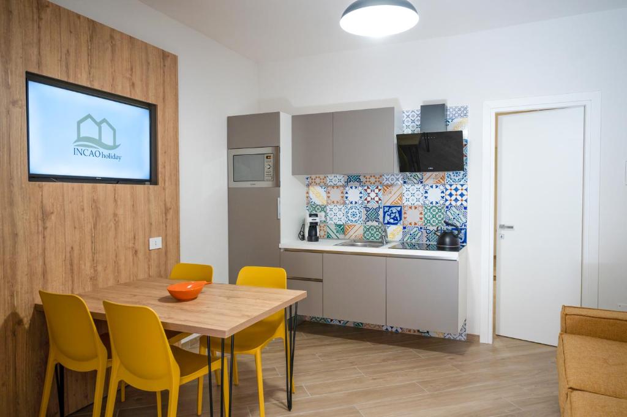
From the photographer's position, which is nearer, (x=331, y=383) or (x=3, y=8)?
(x=3, y=8)

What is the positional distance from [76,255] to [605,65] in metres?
4.22

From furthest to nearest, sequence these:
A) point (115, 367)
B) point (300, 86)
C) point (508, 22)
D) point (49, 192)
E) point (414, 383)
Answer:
point (300, 86), point (508, 22), point (414, 383), point (49, 192), point (115, 367)

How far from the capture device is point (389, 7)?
2.27m

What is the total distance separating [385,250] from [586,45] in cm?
237

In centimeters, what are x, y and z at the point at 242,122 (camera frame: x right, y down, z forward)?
(-71, -87, 427)

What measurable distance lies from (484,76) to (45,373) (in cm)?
407

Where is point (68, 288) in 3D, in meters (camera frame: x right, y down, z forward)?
(-1.55, 0.51, 2.68)

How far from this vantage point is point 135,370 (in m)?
1.99

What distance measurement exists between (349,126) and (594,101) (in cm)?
205

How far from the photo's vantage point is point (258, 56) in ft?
15.1

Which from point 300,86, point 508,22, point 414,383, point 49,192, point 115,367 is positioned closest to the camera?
point 115,367

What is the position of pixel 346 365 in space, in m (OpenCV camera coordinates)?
(0.27, 1.27, 3.40)

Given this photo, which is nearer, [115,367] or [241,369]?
[115,367]

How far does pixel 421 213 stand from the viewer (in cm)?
413

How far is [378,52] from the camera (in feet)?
14.0

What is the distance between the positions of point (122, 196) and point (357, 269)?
81.2 inches

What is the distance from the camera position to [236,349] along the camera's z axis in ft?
8.05

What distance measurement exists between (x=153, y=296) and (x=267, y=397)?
40.8 inches

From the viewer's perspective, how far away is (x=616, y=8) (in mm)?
3365

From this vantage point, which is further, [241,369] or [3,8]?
[241,369]

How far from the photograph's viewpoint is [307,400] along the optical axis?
2809 millimetres

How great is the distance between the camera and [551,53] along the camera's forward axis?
3592 mm
